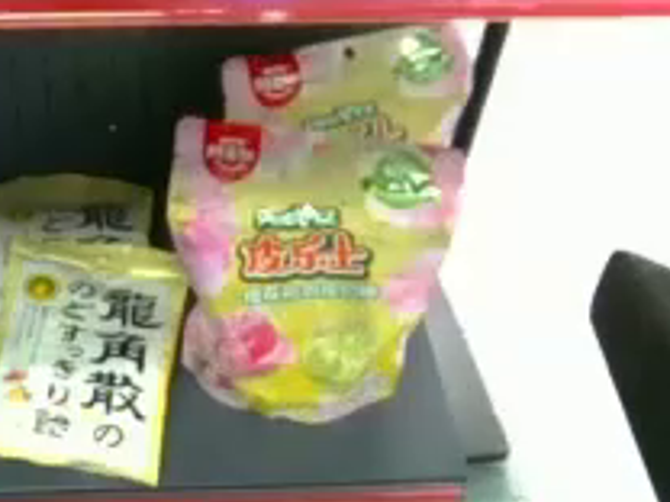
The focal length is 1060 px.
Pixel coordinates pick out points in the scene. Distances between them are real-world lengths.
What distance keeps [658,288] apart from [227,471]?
59.5 cm

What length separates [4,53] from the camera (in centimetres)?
74.9

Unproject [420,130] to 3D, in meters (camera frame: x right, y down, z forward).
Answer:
(0.052, -0.078, 0.739)

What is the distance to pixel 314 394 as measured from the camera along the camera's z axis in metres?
0.72

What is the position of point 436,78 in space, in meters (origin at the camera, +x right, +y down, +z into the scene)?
(0.062, -0.111, 0.735)

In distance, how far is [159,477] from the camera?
681mm

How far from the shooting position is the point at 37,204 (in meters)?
0.81

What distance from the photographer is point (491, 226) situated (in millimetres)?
1565

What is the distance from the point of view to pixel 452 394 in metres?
1.35

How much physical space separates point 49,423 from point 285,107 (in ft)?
0.82

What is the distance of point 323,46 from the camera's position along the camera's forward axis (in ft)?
2.29

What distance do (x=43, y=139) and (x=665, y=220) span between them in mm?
1054

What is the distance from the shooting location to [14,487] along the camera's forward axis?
65.3 centimetres

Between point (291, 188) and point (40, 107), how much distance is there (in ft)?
0.84

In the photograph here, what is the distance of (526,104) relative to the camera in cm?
172.5

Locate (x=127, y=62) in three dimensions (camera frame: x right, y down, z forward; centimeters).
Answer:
(-15.2, -13.8, 77.7)

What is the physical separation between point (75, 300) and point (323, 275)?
0.619 feet
